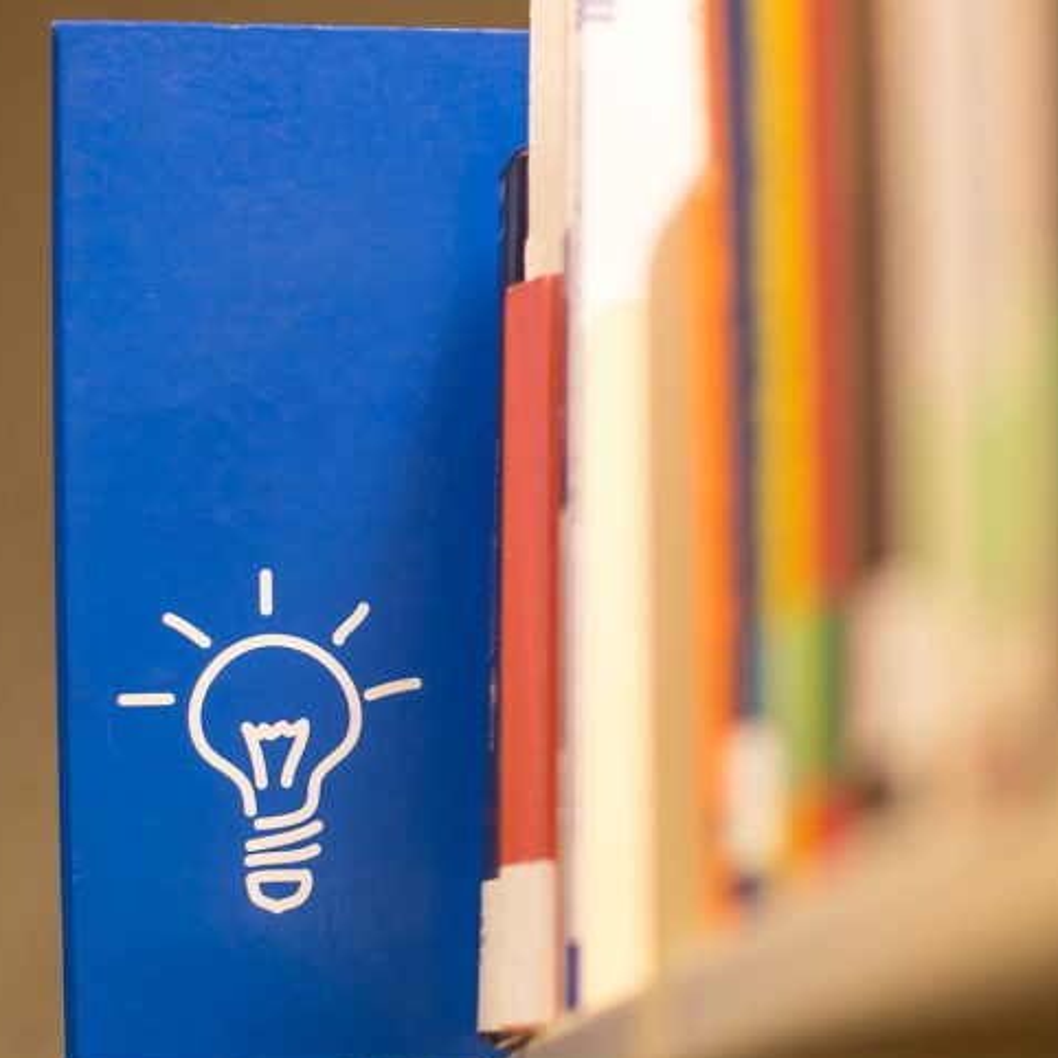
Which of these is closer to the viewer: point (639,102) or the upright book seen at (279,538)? point (639,102)
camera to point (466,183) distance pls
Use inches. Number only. 44.8
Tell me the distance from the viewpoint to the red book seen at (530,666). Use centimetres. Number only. 98.3
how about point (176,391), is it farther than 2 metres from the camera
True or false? false
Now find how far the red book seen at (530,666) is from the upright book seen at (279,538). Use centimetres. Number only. 15.5
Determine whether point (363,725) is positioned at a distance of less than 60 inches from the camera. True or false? true
